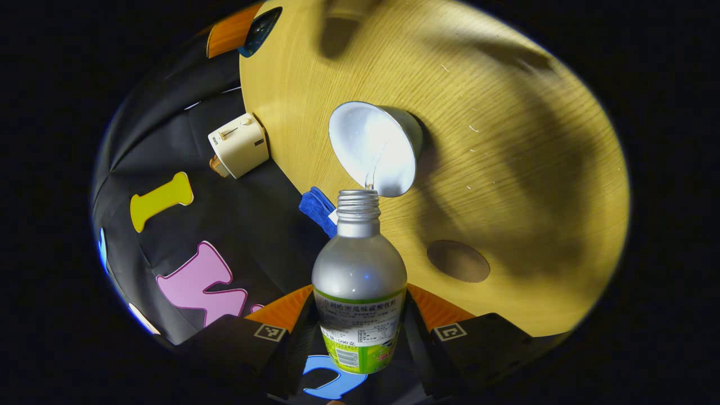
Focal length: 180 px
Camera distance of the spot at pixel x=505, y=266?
roughly 14.0 cm
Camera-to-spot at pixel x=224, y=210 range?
roughly 40.3 cm
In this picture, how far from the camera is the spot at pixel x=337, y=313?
roughly 8.6 cm
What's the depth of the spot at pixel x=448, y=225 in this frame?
roughly 17.5 cm
